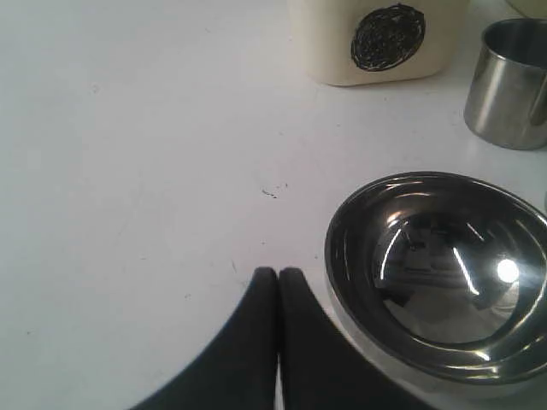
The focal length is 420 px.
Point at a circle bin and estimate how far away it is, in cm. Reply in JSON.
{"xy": [380, 38], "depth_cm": 37.9}
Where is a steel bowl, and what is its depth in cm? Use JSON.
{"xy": [439, 274], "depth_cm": 24.3}
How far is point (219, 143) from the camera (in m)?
0.372
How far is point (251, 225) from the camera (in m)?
0.300
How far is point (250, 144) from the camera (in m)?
0.369
